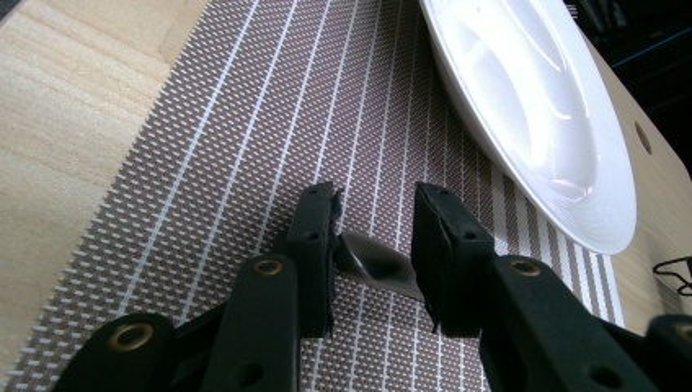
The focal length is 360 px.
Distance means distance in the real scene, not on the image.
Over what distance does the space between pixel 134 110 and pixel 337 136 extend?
2.52 inches

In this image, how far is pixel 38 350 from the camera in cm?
6.6

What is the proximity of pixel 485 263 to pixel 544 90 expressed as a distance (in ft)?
0.733

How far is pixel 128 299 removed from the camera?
0.251 feet

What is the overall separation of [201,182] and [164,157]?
0.011m

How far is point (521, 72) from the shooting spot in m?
0.244

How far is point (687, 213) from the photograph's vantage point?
1.671ft

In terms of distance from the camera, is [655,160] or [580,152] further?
[655,160]

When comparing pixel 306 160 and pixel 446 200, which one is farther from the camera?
pixel 306 160

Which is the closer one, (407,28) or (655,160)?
(407,28)

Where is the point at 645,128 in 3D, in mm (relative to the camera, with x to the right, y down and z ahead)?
(435, -99, 510)

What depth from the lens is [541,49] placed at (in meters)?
0.248

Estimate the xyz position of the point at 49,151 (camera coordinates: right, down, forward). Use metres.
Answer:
(-0.064, -0.010, 0.076)

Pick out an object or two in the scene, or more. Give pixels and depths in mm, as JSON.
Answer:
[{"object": "knife handle", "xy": [379, 265], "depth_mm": 90}]

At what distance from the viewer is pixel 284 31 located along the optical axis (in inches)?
5.06

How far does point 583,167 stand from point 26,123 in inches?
10.19

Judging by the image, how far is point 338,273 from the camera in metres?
0.106

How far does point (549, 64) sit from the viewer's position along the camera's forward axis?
0.248 meters
